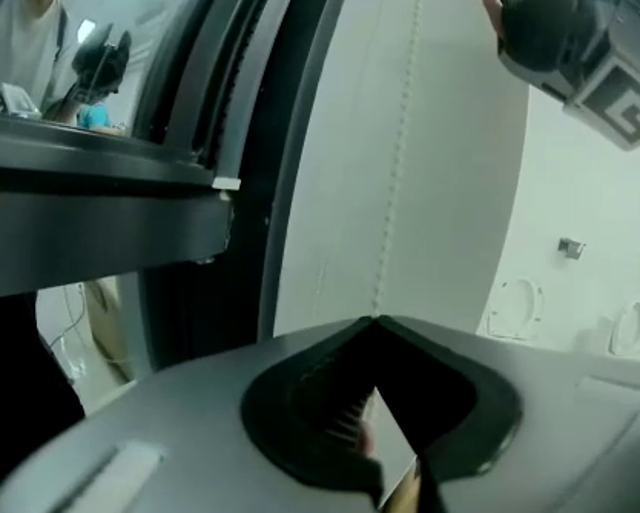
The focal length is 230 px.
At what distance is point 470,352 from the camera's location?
2.79 inches

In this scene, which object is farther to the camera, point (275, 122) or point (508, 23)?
point (275, 122)

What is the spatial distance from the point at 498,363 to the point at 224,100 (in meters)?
0.273

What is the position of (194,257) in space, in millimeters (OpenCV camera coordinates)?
(-134, 4, 245)

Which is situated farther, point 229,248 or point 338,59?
point 229,248

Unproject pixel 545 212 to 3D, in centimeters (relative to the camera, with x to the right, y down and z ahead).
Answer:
(173.1, -26.1, 124.5)

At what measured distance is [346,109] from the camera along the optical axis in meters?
0.209

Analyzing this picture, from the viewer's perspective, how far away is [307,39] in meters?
0.179

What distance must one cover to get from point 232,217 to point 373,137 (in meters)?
0.179

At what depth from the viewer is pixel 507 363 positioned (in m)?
0.059

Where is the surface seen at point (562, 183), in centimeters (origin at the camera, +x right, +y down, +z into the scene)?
(187.3, -48.6, 112.6)

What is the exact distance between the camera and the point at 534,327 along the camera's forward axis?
141.0cm

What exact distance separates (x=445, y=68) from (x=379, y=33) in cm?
9.1

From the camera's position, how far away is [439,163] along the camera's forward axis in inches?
6.98

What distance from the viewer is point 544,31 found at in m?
0.054

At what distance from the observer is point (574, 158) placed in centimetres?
102.3

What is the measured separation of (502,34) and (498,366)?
197 millimetres

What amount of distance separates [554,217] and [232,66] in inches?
85.44

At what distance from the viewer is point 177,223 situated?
211 mm

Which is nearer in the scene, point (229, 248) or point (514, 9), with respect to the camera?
point (514, 9)

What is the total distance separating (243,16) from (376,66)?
15.3cm
